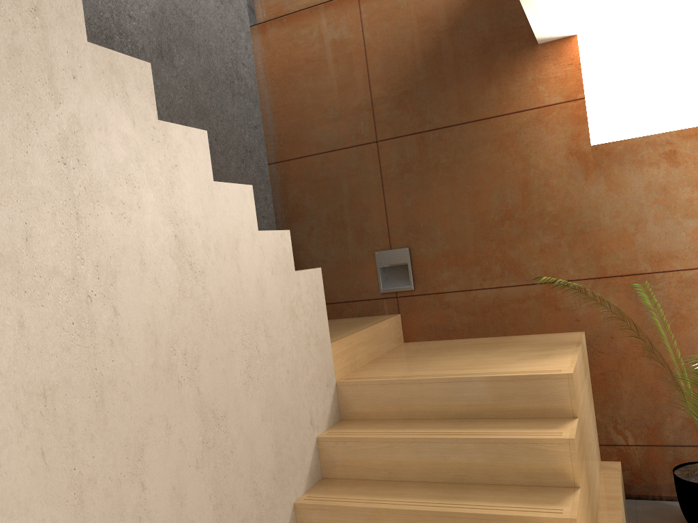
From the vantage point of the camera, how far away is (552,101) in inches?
130

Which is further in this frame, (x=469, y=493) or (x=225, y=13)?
(x=225, y=13)

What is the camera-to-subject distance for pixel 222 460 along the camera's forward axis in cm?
201

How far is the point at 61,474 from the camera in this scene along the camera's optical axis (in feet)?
4.76

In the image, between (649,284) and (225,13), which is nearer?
(649,284)

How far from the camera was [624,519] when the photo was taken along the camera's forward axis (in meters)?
2.84

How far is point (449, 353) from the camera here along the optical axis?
10.4 feet

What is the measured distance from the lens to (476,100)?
11.4 feet

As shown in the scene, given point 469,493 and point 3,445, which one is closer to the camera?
point 3,445

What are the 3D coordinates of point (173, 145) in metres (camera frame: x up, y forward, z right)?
(0.38, 1.96, -0.57)

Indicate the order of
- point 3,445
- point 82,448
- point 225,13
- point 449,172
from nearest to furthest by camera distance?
point 3,445 → point 82,448 → point 449,172 → point 225,13

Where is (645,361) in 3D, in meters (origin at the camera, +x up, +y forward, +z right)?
(-0.53, 3.20, 1.57)

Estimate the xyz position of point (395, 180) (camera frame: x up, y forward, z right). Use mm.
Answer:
(499, 3704, 286)

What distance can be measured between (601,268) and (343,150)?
168 centimetres

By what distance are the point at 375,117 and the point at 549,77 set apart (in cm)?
103

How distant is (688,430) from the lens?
3.14 metres

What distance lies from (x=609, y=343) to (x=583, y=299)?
41cm

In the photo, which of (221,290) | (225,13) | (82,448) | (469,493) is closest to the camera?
(82,448)

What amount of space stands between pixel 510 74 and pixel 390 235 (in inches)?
45.5

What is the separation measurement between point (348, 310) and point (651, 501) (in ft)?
6.55

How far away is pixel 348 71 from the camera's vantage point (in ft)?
12.4

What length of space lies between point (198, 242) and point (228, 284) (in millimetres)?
206

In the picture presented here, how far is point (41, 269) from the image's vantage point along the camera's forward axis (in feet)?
4.80
